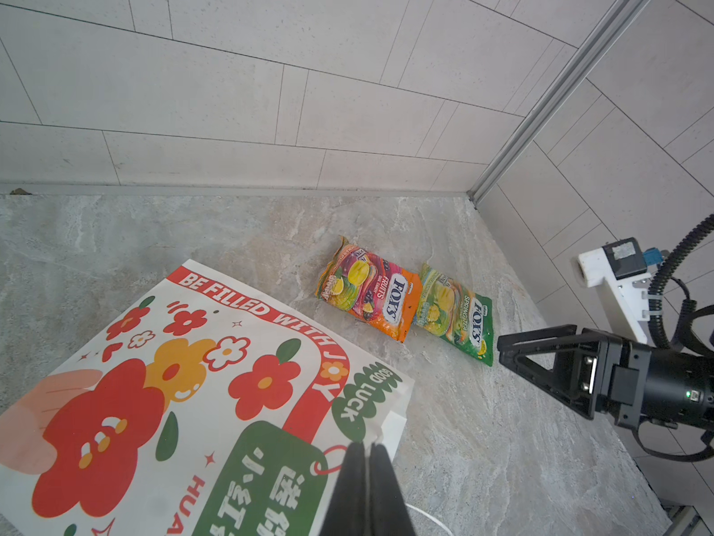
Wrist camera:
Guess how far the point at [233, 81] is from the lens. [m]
approx. 0.427 metres

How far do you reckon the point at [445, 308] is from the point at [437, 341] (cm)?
approx. 5.4 centimetres

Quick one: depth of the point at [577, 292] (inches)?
approx. 24.7 inches

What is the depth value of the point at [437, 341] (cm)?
approx. 50.5 centimetres

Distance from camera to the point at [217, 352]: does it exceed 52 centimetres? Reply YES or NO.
NO

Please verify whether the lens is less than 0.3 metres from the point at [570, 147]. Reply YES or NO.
NO

